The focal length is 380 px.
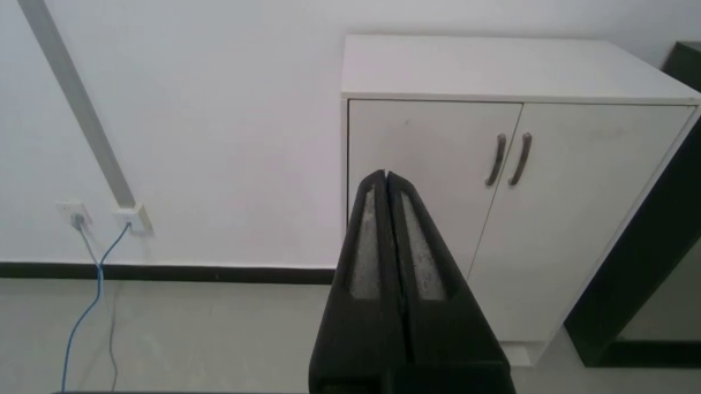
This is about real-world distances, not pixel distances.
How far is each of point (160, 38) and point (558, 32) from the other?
0.79 meters

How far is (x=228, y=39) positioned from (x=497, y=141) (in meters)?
0.55

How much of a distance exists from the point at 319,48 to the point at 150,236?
2.492 ft

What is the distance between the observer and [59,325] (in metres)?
1.14

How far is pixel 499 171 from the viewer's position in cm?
60.7

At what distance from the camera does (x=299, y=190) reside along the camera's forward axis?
100.8 cm

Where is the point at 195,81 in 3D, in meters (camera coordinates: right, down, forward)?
(-0.332, -0.248, 0.817)

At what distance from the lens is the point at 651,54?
0.78 metres

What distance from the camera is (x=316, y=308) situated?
3.861ft

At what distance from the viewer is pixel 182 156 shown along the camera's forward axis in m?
0.94

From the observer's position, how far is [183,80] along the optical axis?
815mm

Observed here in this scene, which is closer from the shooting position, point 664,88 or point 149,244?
point 664,88

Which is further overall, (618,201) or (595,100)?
(618,201)

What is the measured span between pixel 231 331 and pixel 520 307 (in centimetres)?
80.4

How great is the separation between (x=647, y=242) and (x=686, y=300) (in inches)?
8.80

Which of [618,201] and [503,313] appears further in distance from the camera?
[503,313]

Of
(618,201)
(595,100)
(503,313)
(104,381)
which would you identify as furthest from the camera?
(104,381)

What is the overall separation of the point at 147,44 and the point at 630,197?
949mm

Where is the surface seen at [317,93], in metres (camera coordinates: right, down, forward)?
(-0.072, -0.225, 0.833)

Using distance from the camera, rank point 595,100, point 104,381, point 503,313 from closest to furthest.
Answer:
1. point 595,100
2. point 503,313
3. point 104,381

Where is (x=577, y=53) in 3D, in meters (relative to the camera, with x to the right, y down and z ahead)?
(0.411, -0.260, 0.682)

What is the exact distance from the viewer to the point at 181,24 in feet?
2.44

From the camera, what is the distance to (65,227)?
3.636 feet
